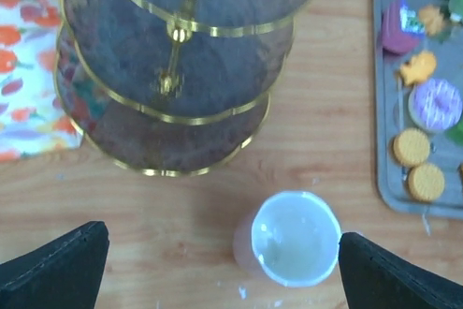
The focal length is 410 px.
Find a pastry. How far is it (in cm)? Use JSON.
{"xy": [436, 101], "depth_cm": 51.6}
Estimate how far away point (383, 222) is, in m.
0.497
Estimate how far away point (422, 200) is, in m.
0.511
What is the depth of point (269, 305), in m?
0.446
